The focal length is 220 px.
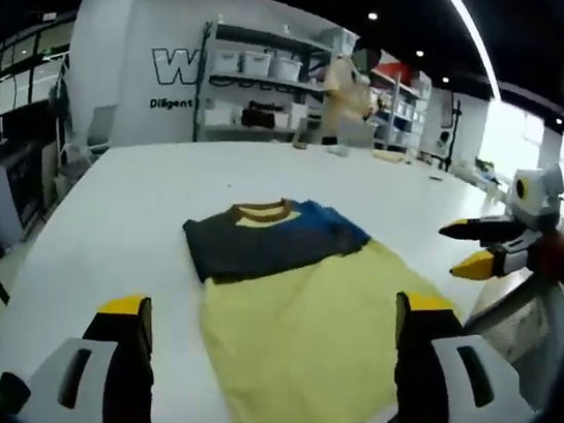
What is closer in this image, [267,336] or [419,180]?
[267,336]

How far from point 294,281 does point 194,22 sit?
9.440ft

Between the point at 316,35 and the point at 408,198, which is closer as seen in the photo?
the point at 408,198

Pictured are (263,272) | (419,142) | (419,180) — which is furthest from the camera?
(419,142)

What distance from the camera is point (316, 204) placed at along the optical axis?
0.51 meters

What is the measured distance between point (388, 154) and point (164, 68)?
247.9 centimetres

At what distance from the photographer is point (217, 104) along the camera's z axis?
2.04 meters

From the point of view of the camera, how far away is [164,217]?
392 millimetres

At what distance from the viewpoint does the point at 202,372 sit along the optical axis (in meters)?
0.16

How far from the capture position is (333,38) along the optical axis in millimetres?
2217

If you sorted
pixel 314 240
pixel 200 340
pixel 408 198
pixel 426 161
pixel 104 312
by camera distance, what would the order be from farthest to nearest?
pixel 426 161
pixel 408 198
pixel 314 240
pixel 200 340
pixel 104 312

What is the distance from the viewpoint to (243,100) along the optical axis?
8.301 feet

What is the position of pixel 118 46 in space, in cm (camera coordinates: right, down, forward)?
(-167.3, -166.7, 126.7)

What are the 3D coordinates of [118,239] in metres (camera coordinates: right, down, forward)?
(-0.284, 0.053, 0.304)

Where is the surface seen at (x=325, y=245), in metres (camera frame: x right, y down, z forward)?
(0.077, 0.061, 0.384)

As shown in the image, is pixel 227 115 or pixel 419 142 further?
pixel 419 142

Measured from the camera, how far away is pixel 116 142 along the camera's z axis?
1.93 meters

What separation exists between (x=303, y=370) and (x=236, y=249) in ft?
0.67

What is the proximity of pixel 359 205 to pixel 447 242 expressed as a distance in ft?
0.91

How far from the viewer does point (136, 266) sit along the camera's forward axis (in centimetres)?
26.7

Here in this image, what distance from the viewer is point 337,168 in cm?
91.1

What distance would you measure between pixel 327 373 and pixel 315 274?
0.16 meters

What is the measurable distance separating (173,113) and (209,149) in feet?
5.93
